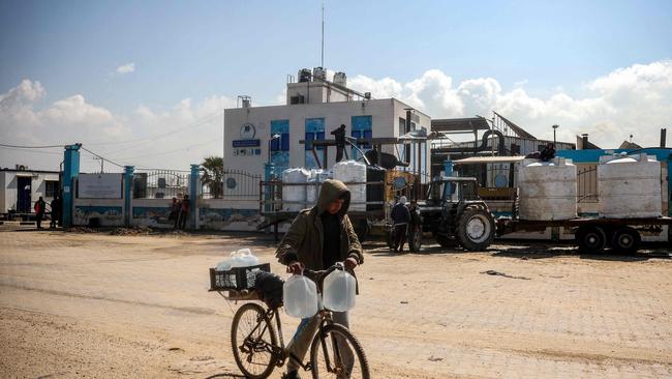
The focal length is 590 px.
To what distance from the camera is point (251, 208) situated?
2714 cm

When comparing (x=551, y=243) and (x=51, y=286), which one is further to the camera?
(x=551, y=243)

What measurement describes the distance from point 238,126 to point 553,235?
81.4 ft

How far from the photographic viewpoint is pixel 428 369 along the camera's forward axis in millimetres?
5707

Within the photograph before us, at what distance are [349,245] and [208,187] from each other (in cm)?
2549

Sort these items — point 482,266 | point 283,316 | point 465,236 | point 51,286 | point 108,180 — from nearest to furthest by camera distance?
point 283,316
point 51,286
point 482,266
point 465,236
point 108,180

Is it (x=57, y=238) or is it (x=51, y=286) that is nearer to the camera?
(x=51, y=286)

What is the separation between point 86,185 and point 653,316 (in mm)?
29548

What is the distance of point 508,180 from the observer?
2380cm

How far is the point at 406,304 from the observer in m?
9.19

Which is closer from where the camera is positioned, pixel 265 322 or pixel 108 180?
pixel 265 322

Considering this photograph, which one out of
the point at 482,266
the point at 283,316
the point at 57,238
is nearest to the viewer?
the point at 283,316

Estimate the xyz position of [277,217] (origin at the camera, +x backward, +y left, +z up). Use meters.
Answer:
(-21.06, 2.08, -1.01)

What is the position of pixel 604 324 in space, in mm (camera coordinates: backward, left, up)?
(-7711, -3500, -1760)

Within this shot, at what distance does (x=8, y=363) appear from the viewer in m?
5.83

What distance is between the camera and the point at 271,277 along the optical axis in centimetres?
518

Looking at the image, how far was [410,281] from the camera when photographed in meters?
11.9

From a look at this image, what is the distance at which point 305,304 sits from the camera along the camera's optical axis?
189 inches

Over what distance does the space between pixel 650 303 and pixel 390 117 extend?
89.5ft

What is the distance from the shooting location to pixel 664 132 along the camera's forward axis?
3262 centimetres

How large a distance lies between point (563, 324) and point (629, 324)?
0.86m

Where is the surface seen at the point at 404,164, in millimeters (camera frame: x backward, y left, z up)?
(-21609, -2514, 926)

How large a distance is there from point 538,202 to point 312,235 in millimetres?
14112
